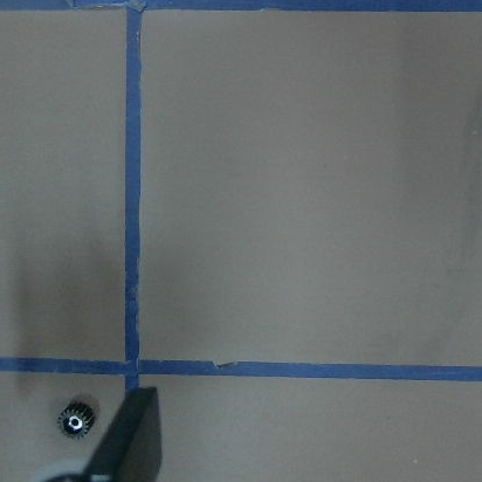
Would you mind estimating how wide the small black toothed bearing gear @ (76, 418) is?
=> About 25 mm.
